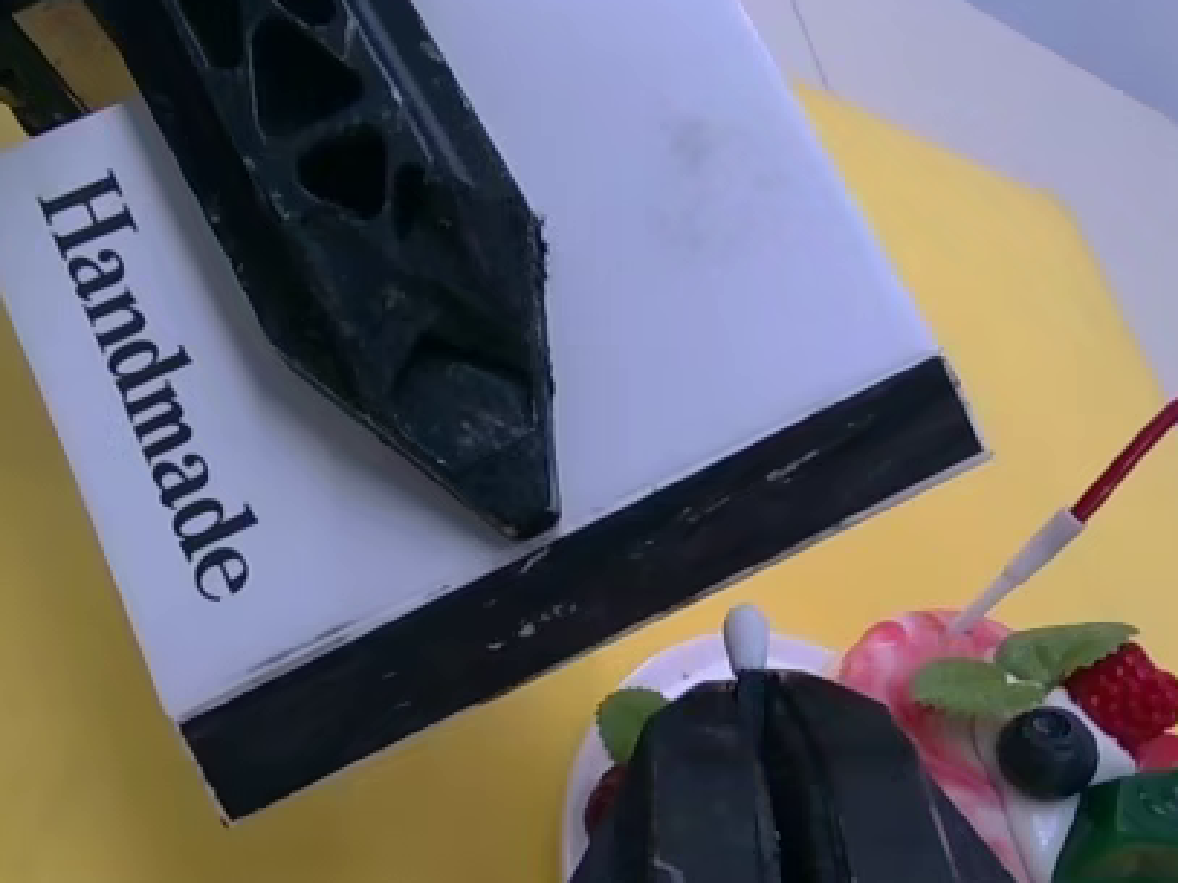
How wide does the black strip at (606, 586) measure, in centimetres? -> 1.1 cm
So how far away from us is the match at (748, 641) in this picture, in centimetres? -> 11.0 cm
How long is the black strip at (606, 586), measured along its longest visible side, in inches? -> 3.2 in
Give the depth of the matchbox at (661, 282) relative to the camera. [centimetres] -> 11.3 cm
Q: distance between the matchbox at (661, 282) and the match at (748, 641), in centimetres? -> 3.7 cm
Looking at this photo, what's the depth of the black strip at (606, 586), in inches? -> 4.3 in
